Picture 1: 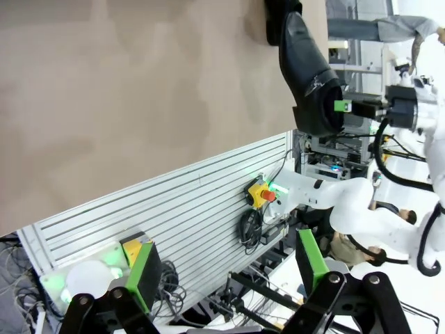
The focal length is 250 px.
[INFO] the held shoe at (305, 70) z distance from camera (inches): 18
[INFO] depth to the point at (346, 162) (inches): 106
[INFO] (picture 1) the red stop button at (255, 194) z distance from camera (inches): 35
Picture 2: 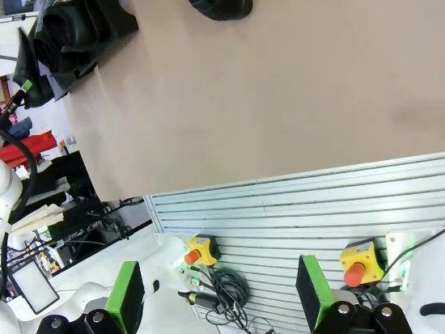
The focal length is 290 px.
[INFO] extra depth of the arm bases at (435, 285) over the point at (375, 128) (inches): 3
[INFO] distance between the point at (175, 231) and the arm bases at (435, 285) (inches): 32
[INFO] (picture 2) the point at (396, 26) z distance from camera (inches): 12
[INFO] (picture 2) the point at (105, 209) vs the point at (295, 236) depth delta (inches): 96
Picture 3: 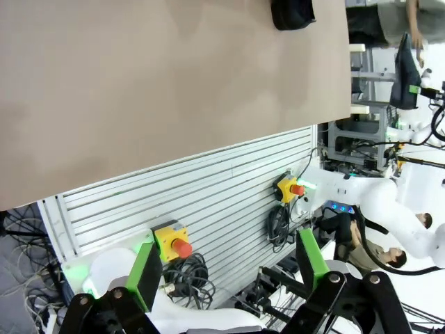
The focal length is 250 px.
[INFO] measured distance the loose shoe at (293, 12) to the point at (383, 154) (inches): 92
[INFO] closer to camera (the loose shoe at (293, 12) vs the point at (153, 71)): point at (153, 71)
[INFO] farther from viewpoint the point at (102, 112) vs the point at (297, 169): point at (297, 169)
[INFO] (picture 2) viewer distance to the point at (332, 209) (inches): 24
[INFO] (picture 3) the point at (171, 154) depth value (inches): 18
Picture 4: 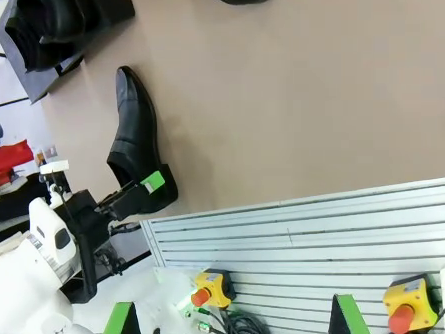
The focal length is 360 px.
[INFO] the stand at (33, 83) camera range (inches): 32
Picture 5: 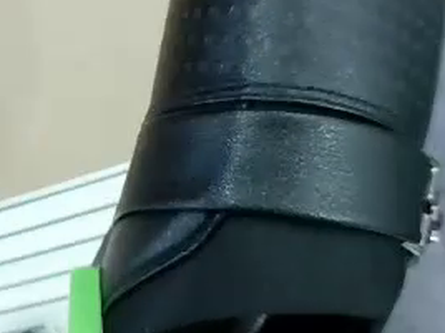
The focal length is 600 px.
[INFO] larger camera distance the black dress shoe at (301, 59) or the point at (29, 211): point at (29, 211)
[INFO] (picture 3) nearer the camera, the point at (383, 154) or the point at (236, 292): point at (236, 292)
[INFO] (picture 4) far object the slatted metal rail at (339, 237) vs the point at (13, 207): point at (13, 207)
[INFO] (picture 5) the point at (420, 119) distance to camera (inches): 5
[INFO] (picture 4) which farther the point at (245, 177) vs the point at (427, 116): point at (245, 177)
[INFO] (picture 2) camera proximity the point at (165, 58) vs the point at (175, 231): point at (165, 58)
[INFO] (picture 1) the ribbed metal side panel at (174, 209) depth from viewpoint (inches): 28
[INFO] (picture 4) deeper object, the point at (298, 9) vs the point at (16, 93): point at (16, 93)
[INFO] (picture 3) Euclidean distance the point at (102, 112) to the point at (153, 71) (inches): 4
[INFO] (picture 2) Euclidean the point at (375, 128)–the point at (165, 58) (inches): 16
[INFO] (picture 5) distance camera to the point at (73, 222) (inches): 24
